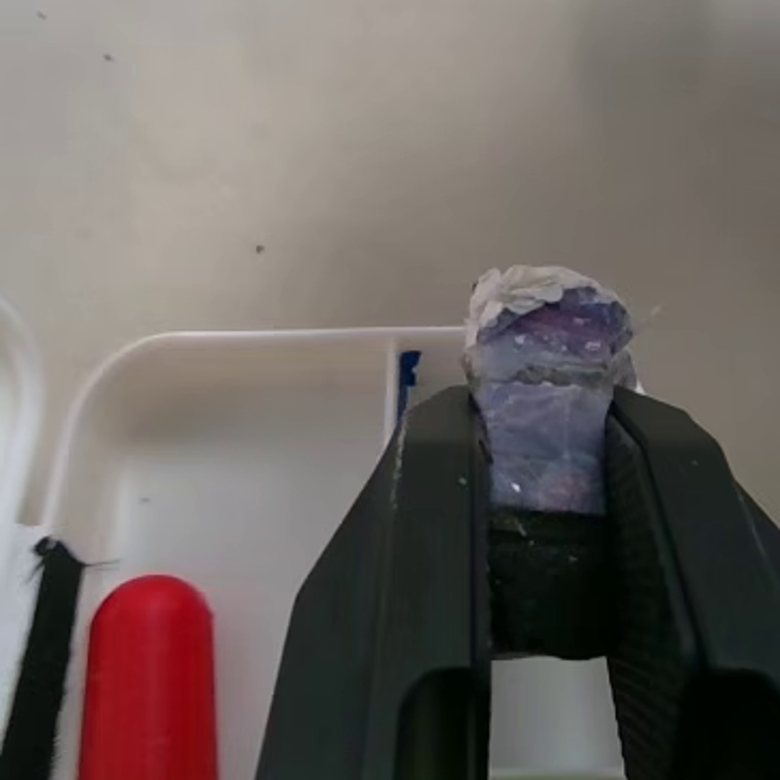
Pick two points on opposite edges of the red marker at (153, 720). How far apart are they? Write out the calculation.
Actual size ≈ 1.6 cm
Endpoints: (84, 720), (214, 720)
Apparent size = 214 - 84 = 130 px
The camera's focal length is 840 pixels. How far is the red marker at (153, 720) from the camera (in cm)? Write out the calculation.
Depth = focal length × actual size / apparent size = 840 × 1.6 / 130 = 10.3 cm
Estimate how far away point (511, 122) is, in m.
0.174
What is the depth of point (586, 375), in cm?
8.9
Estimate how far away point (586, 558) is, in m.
0.078
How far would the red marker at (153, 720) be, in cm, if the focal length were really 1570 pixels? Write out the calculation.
Depth = focal length × actual size / apparent size = 1570 × 1.6 / 130 = 19.3 cm
